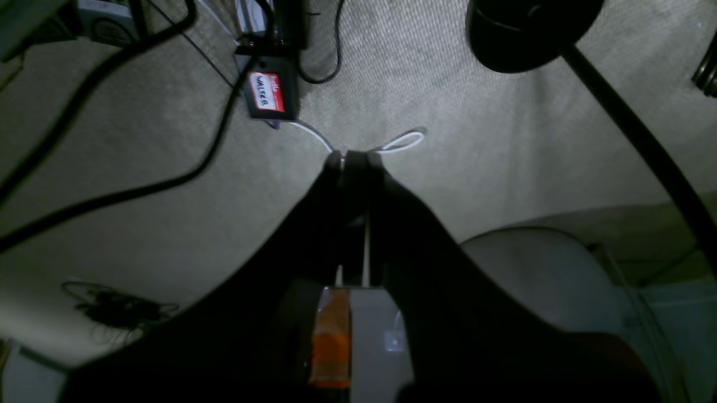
Q1. Along the viewing direction, how far away is the spot at pixel <277, 93>? No need to be exact. Tell me briefly.
A1. 55 cm, roughly.

Q2. The spot at pixel <70, 199> and the spot at pixel <280, 134>: which one is nearer to the camera? Tell me briefly.
A2. The nearer one is the spot at pixel <280, 134>.

Q3. Please tell me the depth of the spot at pixel <538, 240> as seen from the camera. No need to be exact. Tell me briefly.
A3. I'd estimate 104 cm.

Q4. What's the depth of the spot at pixel <191, 232> in this frame? No need to be exact. Tell me briefly.
A4. I'd estimate 109 cm.

